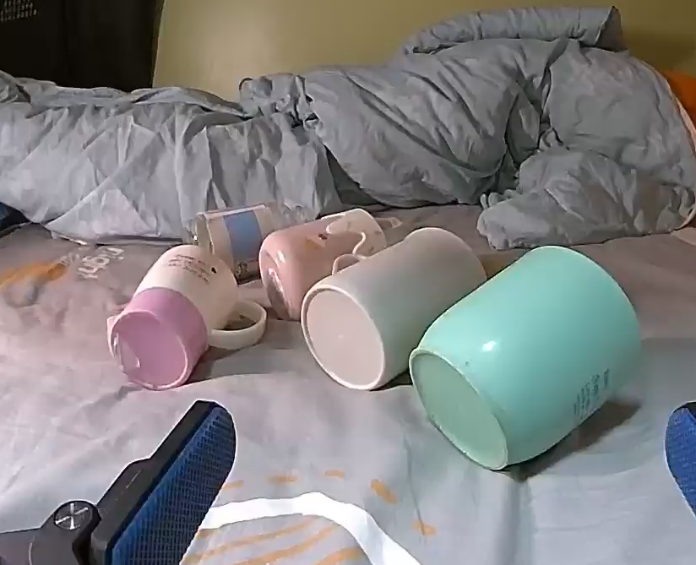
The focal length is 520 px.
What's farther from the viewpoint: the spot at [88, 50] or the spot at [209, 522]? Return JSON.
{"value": "spot at [88, 50]"}

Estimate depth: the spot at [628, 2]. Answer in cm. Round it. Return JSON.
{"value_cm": 90}

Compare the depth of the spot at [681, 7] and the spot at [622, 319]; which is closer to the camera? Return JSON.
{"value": "spot at [622, 319]"}

